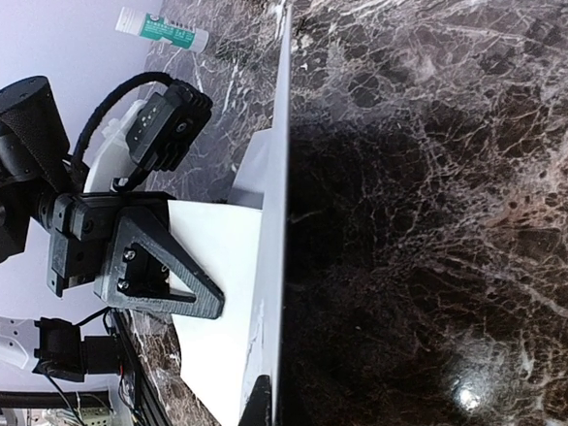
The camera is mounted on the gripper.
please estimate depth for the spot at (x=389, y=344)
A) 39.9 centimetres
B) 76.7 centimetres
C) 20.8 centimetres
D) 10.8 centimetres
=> D
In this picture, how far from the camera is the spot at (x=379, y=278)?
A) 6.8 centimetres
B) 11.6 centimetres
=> B
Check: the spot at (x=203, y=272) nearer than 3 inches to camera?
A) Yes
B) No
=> B
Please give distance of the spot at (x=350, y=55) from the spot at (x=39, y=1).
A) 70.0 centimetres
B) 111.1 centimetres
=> A
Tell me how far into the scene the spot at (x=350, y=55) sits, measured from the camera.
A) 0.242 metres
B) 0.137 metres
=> B
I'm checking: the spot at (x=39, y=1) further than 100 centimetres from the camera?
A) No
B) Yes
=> A
